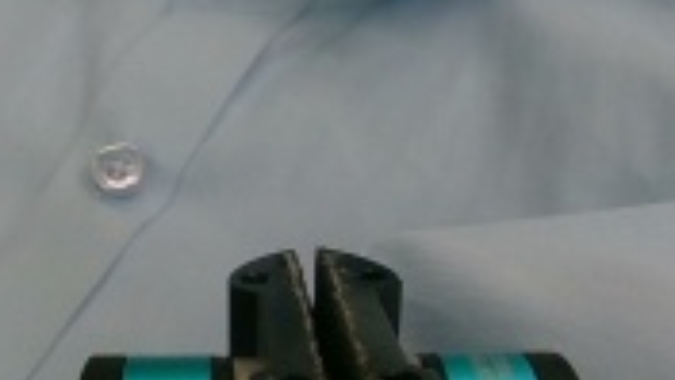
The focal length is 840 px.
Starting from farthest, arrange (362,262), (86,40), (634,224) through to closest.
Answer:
(86,40), (634,224), (362,262)

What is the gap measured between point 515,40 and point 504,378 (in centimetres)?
9.9

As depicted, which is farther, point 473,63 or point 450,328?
point 473,63

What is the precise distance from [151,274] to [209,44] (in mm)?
58

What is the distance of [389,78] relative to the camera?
0.177m

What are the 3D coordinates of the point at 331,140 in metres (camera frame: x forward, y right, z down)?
(0.173, -0.002, -0.010)

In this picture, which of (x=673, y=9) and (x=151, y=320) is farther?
(x=673, y=9)

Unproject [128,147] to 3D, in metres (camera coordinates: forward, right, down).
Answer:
(0.172, -0.044, -0.009)

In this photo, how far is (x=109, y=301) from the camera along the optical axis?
15.6 centimetres

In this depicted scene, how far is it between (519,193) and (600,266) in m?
0.032

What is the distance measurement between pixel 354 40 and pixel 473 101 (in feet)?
0.099

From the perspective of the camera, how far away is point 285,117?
0.583 ft

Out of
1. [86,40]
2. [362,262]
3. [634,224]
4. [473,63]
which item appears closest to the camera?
[362,262]

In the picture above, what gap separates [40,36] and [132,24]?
2.4cm

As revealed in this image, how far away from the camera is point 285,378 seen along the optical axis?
8.1 centimetres

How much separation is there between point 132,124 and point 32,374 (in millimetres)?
59

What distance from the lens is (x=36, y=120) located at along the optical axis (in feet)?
0.605

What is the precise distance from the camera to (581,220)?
0.151 metres

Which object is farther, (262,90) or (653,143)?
(262,90)

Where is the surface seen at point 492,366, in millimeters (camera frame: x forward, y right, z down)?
(89, 16, 19)

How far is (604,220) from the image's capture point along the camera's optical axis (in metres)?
0.150

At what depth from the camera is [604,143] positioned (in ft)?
0.517

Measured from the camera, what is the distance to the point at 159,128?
0.178 meters
